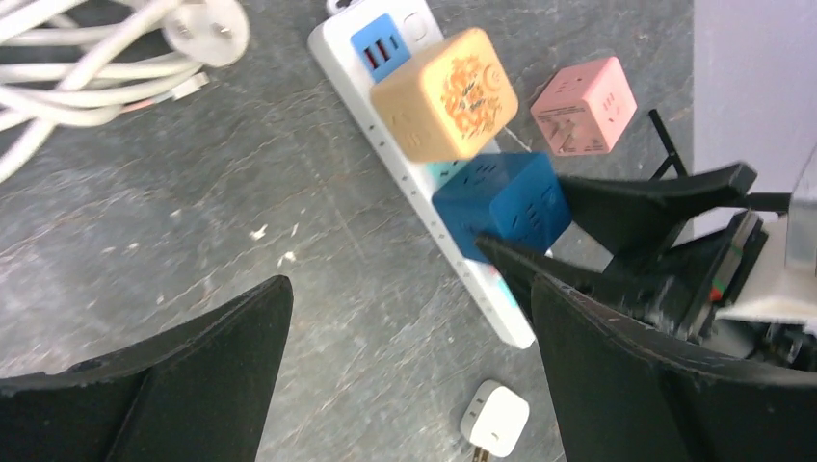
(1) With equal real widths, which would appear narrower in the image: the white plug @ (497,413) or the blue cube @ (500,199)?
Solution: the white plug
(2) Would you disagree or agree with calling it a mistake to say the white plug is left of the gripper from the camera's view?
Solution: agree
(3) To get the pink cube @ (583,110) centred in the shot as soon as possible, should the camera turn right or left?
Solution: right
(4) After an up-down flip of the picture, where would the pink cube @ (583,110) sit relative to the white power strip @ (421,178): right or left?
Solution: right
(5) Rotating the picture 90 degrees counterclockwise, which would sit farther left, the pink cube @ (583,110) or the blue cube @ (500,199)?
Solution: the pink cube
